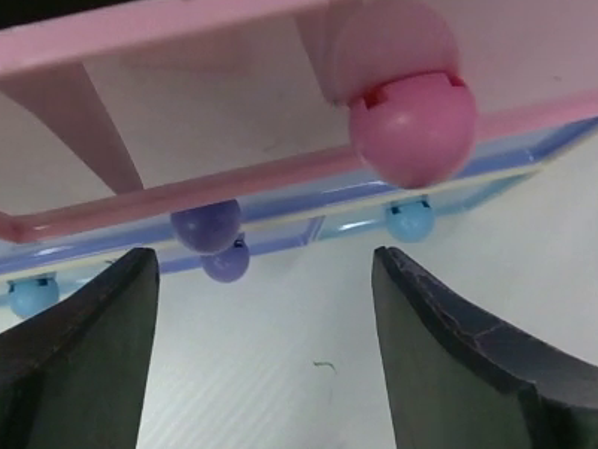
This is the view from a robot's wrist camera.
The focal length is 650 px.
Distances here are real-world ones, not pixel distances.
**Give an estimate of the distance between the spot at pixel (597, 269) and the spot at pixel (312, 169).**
About 220mm.

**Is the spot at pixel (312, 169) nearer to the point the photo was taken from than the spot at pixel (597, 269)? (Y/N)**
Y.

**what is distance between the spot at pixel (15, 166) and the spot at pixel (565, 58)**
Roughly 82mm in a straight line.

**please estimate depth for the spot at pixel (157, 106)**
It's roughly 74mm from the lens.

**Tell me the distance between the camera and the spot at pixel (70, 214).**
119mm from the camera.

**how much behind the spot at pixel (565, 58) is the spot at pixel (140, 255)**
Around 35mm deeper.

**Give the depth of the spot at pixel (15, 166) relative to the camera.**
It's 84mm away.

